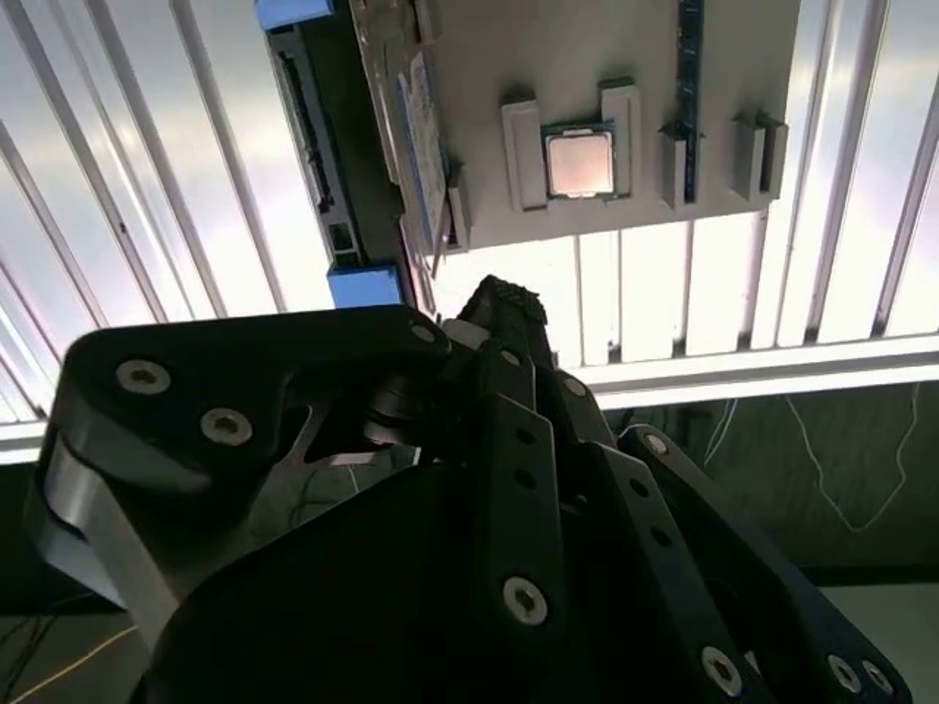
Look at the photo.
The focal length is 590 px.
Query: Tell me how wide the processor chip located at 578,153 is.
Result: 3.2 centimetres
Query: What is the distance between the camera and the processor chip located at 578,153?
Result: 28.6 centimetres, roughly.
